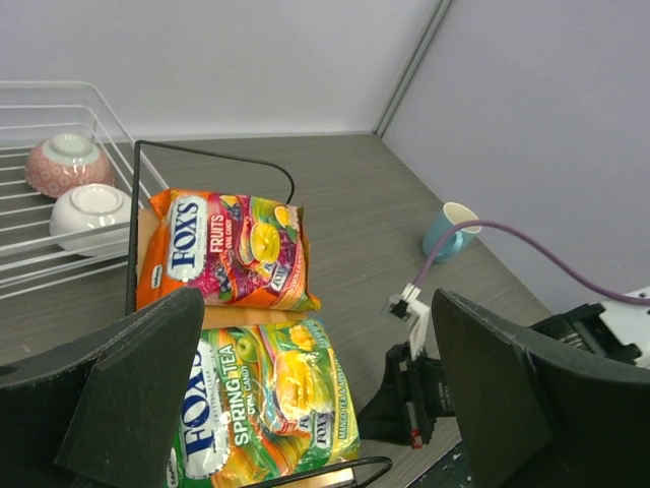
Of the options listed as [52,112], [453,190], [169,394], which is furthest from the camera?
[453,190]

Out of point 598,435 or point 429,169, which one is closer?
point 598,435

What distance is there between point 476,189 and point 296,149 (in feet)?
1.42

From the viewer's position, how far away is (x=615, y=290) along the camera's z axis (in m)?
0.75

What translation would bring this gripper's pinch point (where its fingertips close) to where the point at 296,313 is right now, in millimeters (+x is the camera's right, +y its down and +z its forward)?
(-25, 46, 233)

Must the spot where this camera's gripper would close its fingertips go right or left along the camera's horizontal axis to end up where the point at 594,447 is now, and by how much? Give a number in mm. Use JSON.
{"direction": "right", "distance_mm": 46}

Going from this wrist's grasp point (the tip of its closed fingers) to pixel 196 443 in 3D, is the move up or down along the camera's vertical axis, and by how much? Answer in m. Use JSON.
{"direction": "down", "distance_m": 0.108}

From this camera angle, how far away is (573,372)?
0.226 ft

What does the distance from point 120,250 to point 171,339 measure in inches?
18.16

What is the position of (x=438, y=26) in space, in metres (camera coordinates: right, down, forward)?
(0.266, -0.521, 0.940)

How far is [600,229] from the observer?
74.7 cm

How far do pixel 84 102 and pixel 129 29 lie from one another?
0.14 meters

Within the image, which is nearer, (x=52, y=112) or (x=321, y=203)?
(x=52, y=112)

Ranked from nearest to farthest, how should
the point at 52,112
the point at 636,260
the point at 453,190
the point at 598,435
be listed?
the point at 598,435 < the point at 52,112 < the point at 636,260 < the point at 453,190

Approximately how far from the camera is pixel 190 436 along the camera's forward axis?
0.837ft

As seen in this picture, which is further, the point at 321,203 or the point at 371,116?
the point at 371,116

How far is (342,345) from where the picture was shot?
58.4 centimetres

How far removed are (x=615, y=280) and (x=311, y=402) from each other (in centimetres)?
71.4

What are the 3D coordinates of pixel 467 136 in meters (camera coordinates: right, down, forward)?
(0.333, -0.258, 0.935)

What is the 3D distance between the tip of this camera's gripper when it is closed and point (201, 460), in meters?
0.17

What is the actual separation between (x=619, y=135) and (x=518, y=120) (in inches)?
7.48

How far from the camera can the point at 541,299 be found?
2.812ft

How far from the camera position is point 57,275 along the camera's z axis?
488 mm

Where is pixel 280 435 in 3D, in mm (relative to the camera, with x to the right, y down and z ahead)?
(-32, 133, 278)

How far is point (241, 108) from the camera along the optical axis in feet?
2.72

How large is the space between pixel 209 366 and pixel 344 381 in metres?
0.11

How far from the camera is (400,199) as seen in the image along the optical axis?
0.91 meters
